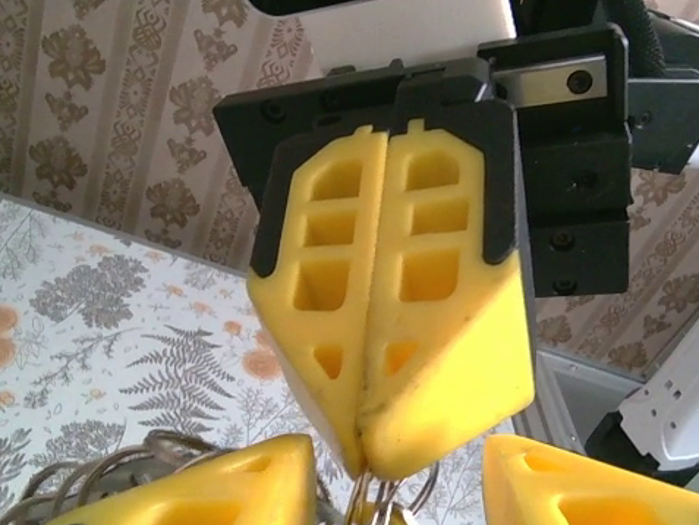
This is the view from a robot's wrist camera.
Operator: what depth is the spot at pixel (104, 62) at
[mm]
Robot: 651 mm
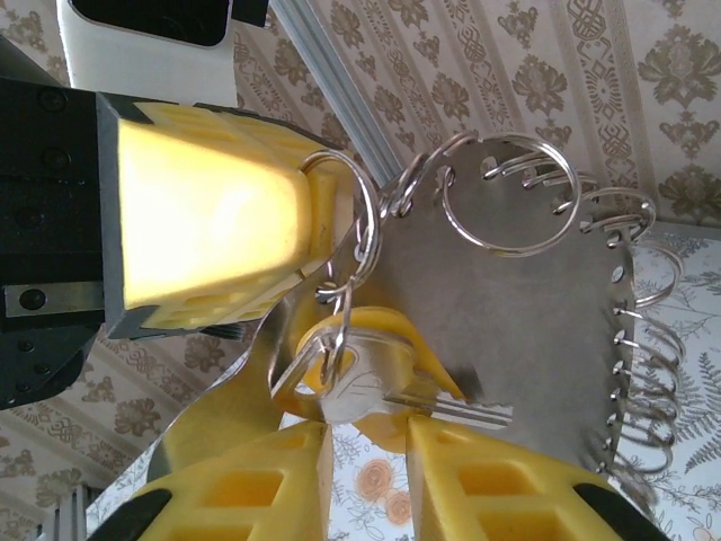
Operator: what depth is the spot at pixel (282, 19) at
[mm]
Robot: 676 mm
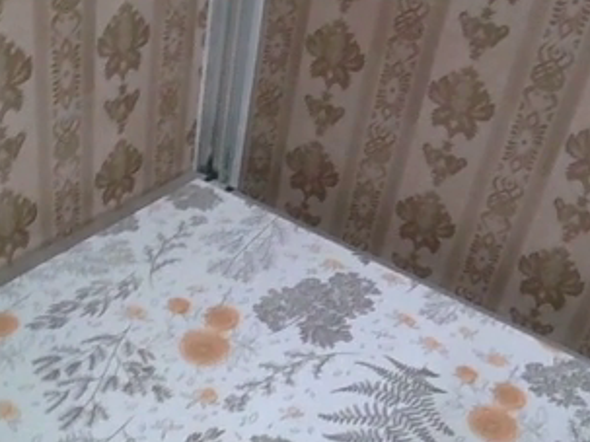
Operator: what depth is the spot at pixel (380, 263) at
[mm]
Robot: 755 mm
